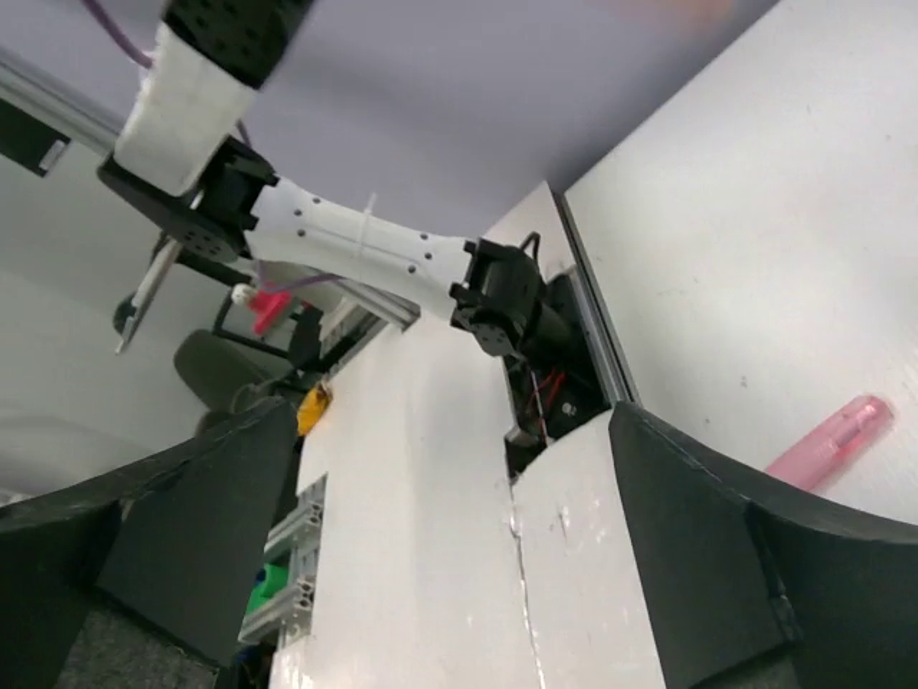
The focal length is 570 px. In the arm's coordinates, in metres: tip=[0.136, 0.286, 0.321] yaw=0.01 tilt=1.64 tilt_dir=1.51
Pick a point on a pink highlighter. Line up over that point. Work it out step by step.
Pink highlighter: pixel (849, 431)
Spot straight below the gripper: (868, 662)
Offset right in the image ≈ 0.050 m, after correcting for the viewing angle (in raw pixels, the point is left of the landing spot)
Offset up in the image ≈ 0.117 m
Image right, in the arm's axes = (cos(yaw), sin(yaw)) = (cos(0.01), sin(0.01)) = (1.000, 0.010)
Image up, in the arm's axes = (-sin(yaw), cos(yaw)) = (-0.010, 1.000)
Move = offset right × image right + offset up × image up = 0.050 × (1.000, 0.010) + 0.117 × (-0.010, 1.000) = (0.049, 0.118) m
Goal = tip + move = (0.136, 0.286) + (0.049, 0.118) = (0.185, 0.404) m
Length of the move = √(0.049² + 0.118²) = 0.128 m
Lined up already (within 0.02 m)? 0.128 ≥ 0.02, so no
